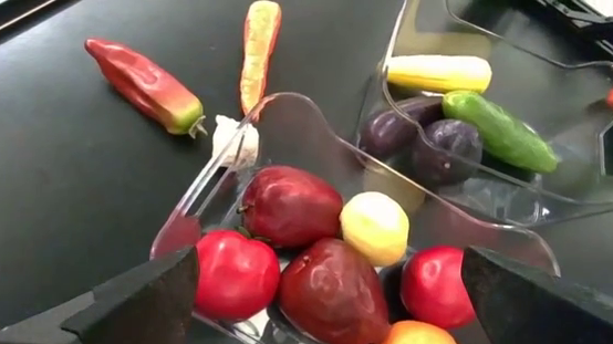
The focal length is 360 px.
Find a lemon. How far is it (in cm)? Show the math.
Pixel: (376, 226)
Edges: (347, 201), (405, 251)
Span in the image = √((405 − 347)² + (251 − 201)²) = 77 px
Real span ≈ 6.1 cm
Distance = focal length × real span ÷ span in the image = 360 × 6.1 ÷ 77 = 28.5 cm
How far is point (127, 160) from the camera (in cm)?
32.6
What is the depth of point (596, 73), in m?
0.530
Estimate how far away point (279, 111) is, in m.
0.366
